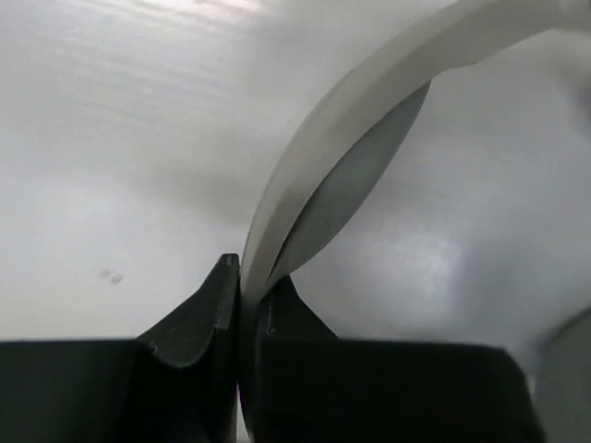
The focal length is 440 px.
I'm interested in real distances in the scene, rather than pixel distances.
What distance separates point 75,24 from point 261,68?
68mm

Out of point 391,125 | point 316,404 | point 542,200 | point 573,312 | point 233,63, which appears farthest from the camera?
point 573,312

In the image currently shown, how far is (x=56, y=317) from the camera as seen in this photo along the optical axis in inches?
7.84

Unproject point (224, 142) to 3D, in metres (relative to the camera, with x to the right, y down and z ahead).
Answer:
(-0.027, -0.031, 0.169)

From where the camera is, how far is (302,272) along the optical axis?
0.192m

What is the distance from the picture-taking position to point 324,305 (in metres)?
0.199

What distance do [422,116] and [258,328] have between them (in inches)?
4.53

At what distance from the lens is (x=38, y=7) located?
5.88 inches

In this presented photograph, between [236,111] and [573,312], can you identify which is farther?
[573,312]

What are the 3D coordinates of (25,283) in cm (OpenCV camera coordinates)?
(-12.2, 2.8, 19.2)

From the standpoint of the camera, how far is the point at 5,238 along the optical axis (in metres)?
0.183

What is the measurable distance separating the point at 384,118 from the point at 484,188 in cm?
10.2

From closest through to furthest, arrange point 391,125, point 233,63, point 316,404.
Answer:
point 316,404 < point 391,125 < point 233,63

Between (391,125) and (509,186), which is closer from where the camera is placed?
(391,125)

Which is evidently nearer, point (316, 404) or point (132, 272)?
point (316, 404)

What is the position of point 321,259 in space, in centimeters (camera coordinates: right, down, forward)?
(1.1, 1.6, 19.0)

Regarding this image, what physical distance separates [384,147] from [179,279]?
12.2cm

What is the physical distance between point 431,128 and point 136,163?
4.52 inches

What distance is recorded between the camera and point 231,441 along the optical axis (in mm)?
96

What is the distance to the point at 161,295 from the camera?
195mm

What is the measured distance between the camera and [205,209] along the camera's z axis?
0.180 meters

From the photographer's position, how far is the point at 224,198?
178 millimetres

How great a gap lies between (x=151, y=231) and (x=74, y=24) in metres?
0.083
